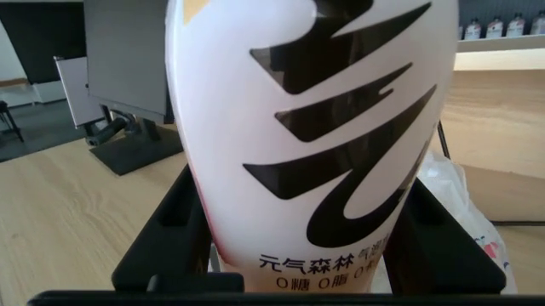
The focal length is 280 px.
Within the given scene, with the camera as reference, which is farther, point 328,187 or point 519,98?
point 519,98

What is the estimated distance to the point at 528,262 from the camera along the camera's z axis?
253 mm

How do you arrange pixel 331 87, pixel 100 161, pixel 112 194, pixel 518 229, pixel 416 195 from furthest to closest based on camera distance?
1. pixel 100 161
2. pixel 112 194
3. pixel 518 229
4. pixel 416 195
5. pixel 331 87

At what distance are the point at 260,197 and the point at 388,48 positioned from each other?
0.131 feet

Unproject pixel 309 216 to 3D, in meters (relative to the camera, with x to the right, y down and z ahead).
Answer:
(0.009, 0.015, 0.066)

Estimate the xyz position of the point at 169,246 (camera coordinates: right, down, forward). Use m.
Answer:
(-0.028, 0.025, 0.074)

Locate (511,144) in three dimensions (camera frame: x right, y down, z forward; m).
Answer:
(0.288, -0.010, 0.337)

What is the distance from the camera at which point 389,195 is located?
0.223ft

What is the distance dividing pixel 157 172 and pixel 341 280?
52.9cm

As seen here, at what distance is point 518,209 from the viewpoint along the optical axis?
316 millimetres

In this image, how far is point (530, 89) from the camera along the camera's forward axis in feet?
1.000

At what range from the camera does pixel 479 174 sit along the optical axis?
1.247ft

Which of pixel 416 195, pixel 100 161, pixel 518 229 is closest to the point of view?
pixel 416 195

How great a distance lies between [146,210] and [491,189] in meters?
0.473

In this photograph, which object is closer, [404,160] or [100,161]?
[404,160]

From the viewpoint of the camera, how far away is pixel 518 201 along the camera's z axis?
1.075 ft

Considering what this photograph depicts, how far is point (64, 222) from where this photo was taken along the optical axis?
41.5 cm

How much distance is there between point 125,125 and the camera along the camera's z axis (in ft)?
2.470

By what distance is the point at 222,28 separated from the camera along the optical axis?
0.158ft

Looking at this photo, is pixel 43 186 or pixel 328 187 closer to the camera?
pixel 328 187

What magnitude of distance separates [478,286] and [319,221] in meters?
0.039

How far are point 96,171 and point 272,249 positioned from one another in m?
0.639

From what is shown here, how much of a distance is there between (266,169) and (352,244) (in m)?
0.033
